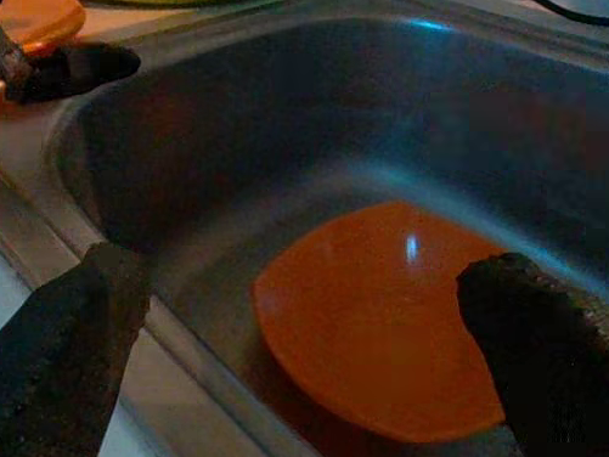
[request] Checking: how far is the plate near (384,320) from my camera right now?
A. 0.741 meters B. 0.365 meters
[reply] B
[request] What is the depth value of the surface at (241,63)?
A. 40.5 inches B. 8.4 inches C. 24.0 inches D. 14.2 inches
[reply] D
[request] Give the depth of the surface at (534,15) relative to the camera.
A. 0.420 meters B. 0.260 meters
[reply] A
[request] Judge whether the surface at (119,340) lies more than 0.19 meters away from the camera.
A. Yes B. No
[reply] B
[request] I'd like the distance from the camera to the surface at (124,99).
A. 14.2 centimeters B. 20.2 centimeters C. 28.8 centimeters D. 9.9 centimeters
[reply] C
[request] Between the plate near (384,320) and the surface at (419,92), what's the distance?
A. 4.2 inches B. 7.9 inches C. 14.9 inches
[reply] B
